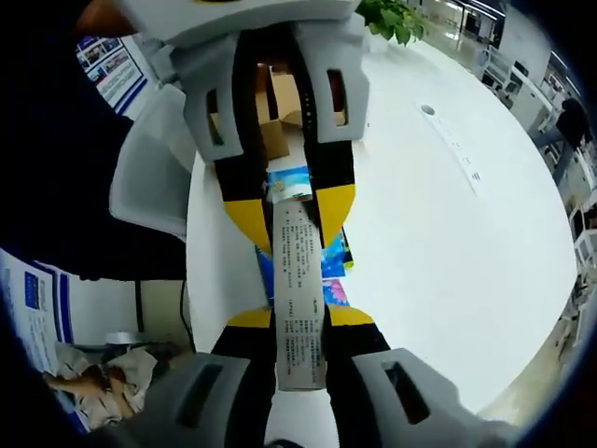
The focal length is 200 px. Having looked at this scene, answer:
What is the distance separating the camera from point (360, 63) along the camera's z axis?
0.065m

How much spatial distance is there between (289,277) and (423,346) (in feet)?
0.838

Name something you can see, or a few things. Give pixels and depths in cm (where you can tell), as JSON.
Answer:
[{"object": "pack", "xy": [298, 281], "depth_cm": 11.0}, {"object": "white chair", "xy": [150, 178], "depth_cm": 31.3}, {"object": "open cardboard shoe box", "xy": [275, 140], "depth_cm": 31.8}, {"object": "white table", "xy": [438, 234], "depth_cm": 25.8}, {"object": "potted plant", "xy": [392, 14]}]

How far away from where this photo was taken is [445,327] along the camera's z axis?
20.2cm

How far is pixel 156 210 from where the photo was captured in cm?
29.9

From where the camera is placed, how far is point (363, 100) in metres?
0.075

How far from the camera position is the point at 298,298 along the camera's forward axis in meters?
0.106

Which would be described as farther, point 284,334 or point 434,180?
point 434,180

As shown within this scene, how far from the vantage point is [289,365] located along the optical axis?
0.290 ft

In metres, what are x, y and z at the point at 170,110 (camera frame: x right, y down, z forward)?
(-0.361, -0.308, 0.398)

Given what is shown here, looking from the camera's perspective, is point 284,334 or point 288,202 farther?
point 288,202

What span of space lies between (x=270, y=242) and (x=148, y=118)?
506mm

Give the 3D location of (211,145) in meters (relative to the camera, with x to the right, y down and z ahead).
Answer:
(-0.043, -0.037, 0.085)

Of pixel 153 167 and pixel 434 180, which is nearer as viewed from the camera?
pixel 434 180

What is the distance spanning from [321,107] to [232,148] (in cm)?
4.6

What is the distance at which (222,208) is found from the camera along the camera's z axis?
0.339m

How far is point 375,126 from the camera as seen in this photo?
36.1 cm

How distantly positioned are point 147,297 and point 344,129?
1.686 meters
